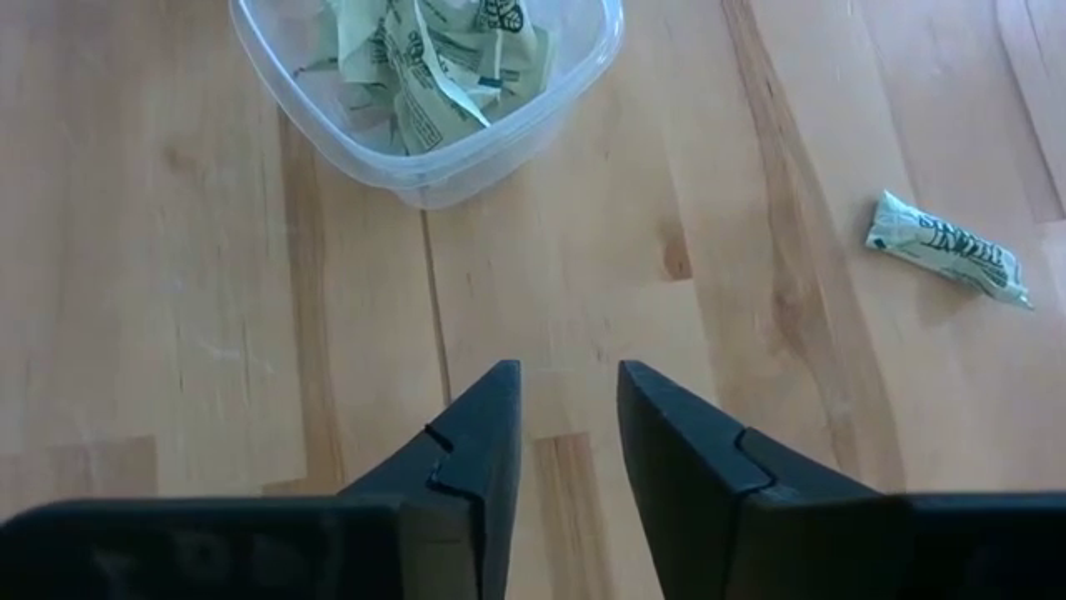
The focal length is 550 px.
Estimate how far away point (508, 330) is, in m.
0.176
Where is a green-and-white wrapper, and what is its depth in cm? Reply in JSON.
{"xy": [911, 234], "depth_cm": 18.0}
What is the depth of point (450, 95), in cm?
12.9
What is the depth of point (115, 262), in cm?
17.0
